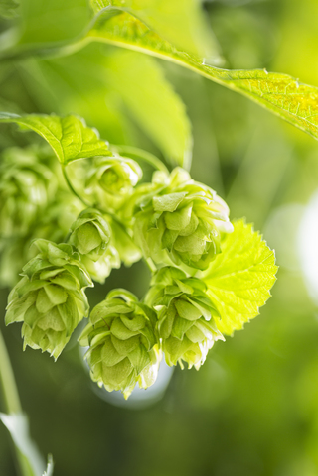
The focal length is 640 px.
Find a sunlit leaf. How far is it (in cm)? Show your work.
Location: (240, 277)
Edges: (230, 334), (249, 224)
Size in the image = sqrt((249 - 230)^2 + (334 - 224)^2) = 112 px
Real size: about 3.7 cm
Distance = focal length * real size / size in the image = 640 * 3.7 / 112 = 21.1 cm
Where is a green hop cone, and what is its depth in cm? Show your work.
Location: (50, 297)
Edges: (40, 348), (61, 244)
Size in the image = sqrt((61 - 40)^2 + (348 - 244)^2) = 106 px
Real size: about 3.3 cm
Distance = focal length * real size / size in the image = 640 * 3.3 / 106 = 19.9 cm
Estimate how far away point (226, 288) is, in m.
0.219
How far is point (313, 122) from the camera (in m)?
0.198
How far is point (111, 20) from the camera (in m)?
0.237
